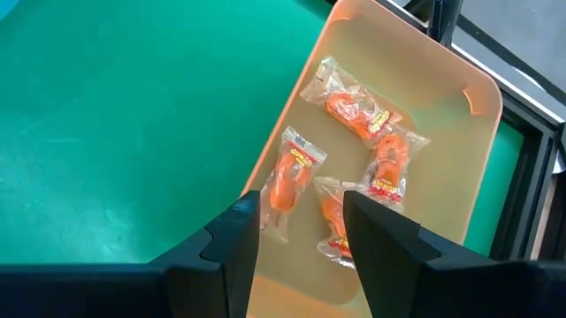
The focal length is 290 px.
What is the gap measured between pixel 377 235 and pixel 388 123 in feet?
0.54

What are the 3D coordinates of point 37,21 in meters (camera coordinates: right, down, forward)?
(-0.159, -0.089, 0.186)

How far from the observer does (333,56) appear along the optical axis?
0.729 ft

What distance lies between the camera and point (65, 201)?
0.578ft

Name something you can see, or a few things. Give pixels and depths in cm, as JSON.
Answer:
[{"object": "orange bin", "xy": [433, 106], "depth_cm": 22.5}]

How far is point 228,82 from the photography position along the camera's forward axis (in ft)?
0.69

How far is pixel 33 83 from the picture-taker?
181 millimetres

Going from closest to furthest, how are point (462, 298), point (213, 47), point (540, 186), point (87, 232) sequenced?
point (462, 298) → point (87, 232) → point (213, 47) → point (540, 186)

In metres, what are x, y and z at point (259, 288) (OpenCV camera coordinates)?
(-0.015, 0.089, 0.197)

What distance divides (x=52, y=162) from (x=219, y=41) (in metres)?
0.14

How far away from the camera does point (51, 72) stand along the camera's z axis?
0.603ft

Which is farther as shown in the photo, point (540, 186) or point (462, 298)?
point (540, 186)

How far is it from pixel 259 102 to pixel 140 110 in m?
0.08

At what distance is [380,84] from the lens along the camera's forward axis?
0.23 meters

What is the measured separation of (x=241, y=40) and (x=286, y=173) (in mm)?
107

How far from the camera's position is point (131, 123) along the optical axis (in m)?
0.19

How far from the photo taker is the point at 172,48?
20.5cm

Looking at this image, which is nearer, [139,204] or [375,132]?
[139,204]
